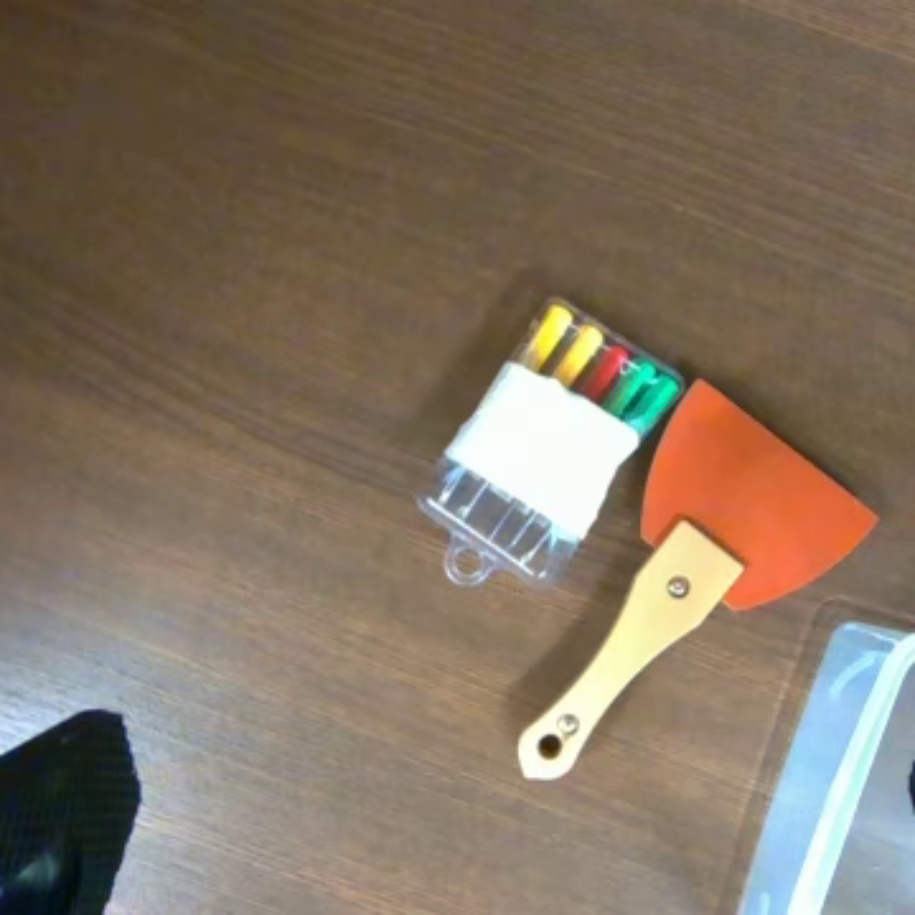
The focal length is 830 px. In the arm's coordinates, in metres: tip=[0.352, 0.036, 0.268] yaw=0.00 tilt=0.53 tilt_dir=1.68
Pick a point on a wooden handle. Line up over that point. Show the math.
Wooden handle: at (690, 573)
Where the gripper would land: (567, 578)
Gap right in the picture ≈ 0.053 m
Gap up in the picture ≈ 0.004 m
Picture right, in the arm's axes = (cos(yaw), sin(yaw)) = (cos(0.00), sin(0.00)) = (1.000, 0.000)
Picture up, in the arm's axes = (-sin(yaw), cos(yaw)) = (0.000, 1.000)
Move = gap right × picture right + gap up × picture up = 0.053 × (1.000, 0.000) + 0.004 × (0.000, 1.000) = (0.053, 0.004) m
Goal = tip + move = (0.352, 0.036) + (0.053, 0.004) = (0.405, 0.040) m
Length of the move = √(0.053² + 0.004²) = 0.053 m
Lined up to begin with (within 0.02 m)? 0.053 ≥ 0.02, so no
